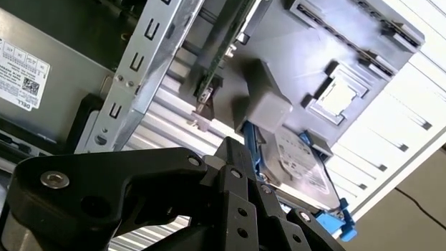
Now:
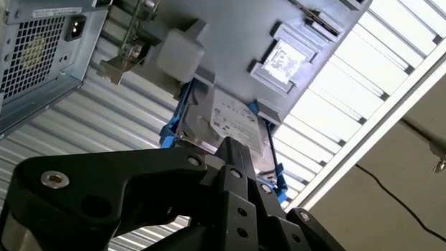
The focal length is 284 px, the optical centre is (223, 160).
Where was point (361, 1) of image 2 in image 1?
[416, 45]
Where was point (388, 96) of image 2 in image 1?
[430, 125]
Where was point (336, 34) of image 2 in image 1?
[390, 74]
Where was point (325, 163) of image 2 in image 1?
[365, 187]
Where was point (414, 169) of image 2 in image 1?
[428, 177]
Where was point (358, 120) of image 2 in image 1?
[399, 147]
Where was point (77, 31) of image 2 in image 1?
hidden
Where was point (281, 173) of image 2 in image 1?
[345, 208]
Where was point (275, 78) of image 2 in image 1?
[328, 112]
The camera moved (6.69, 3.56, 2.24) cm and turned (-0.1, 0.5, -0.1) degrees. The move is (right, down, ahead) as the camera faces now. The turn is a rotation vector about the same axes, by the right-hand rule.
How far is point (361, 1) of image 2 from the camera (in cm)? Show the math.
Match in image 1: (416, 45)
Lens distortion: small
With the camera's turn undone = (416, 45) rotated by (0.1, -0.5, 0.1) degrees = (413, 45)
Shift in x = 413 - 361 = 52 px
Pixels from centre = 413 - 223 = 190 px
Depth = (focal length · move right - pixels from centre · move ahead) / shift = (284 · 6.69 - 190 · 2.24) / 52 = (1899.96 - 425.6) / 52 = 1474.36 / 52 = 28.4 cm
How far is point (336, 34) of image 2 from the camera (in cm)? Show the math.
Match in image 1: (390, 74)
Lens distortion: small
With the camera's turn undone = (390, 74) rotated by (0.1, -0.5, 0.1) degrees = (387, 74)
Shift in x = 387 - 336 = 51 px
Pixels from centre = 387 - 223 = 164 px
Depth = (focal length · move right - pixels from centre · move ahead) / shift = (284 · 6.69 - 164 · 2.24) / 51 = (1899.96 - 367.36) / 51 = 1532.6 / 51 = 30.1 cm
